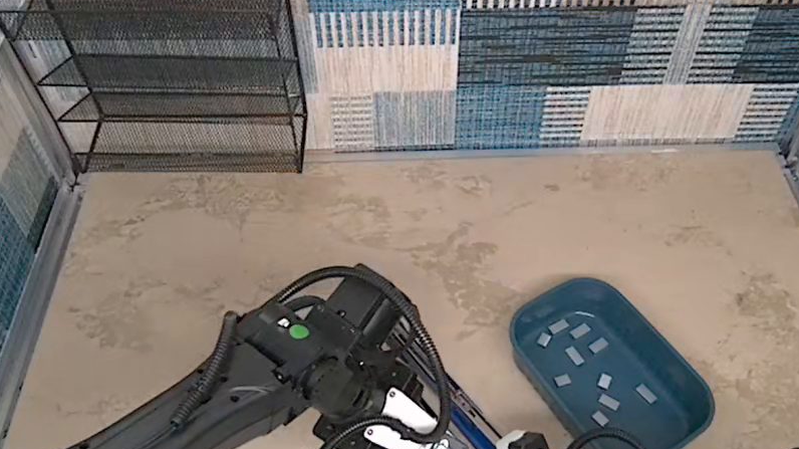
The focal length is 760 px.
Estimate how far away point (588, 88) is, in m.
1.19
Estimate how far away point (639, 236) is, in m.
1.13
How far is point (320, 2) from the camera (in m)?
1.06
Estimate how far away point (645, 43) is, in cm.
113.1
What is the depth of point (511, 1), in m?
1.07
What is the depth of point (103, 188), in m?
1.22
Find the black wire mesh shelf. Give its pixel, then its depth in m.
(150, 58), 1.123 m
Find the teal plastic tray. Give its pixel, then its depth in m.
(602, 362), 0.993 m
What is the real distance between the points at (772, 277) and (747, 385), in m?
0.18
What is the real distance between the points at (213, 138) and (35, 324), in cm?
38.9
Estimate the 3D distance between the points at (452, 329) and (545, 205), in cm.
27.8
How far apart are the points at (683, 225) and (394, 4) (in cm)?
53.6
